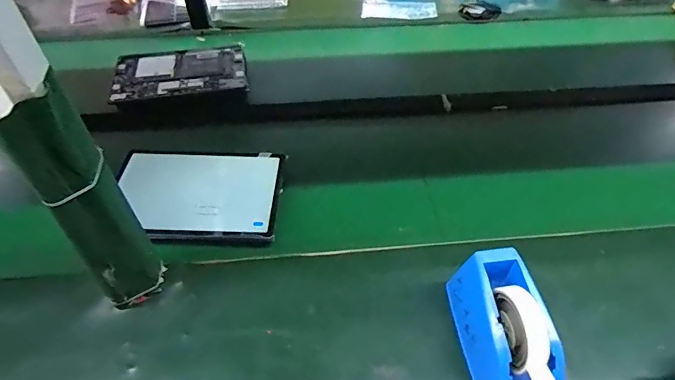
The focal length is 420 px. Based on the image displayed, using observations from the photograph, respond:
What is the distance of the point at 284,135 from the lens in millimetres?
779

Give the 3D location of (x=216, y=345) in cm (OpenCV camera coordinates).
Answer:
(-14.2, 18.2, 49.3)

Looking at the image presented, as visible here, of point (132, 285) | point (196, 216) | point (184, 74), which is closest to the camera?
point (132, 285)

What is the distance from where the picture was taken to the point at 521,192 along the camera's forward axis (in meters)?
0.689

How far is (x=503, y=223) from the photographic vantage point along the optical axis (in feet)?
2.237

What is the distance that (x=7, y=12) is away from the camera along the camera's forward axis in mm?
299

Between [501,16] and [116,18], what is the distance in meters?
1.015

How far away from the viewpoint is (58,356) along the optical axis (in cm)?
49.7

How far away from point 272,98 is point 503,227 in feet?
1.589

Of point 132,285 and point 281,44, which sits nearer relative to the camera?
point 132,285

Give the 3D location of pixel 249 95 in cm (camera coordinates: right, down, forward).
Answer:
(-17.1, -18.3, 81.8)

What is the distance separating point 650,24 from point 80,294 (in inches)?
56.09

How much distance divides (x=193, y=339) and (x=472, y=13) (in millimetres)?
962

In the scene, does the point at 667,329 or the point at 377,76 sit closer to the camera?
the point at 667,329

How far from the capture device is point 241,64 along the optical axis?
88.5cm

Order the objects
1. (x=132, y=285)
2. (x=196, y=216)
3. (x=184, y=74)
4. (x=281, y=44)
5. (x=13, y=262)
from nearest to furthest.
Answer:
(x=132, y=285), (x=196, y=216), (x=13, y=262), (x=184, y=74), (x=281, y=44)

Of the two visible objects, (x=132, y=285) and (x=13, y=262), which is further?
(x=13, y=262)

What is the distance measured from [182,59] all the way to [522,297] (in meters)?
0.785

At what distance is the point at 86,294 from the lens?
1.805 ft

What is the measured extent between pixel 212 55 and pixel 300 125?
0.950ft

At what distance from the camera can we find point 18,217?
738 mm

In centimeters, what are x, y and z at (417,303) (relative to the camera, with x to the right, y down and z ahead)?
(10.0, 14.1, 52.3)

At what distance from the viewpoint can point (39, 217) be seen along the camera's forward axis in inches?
28.71
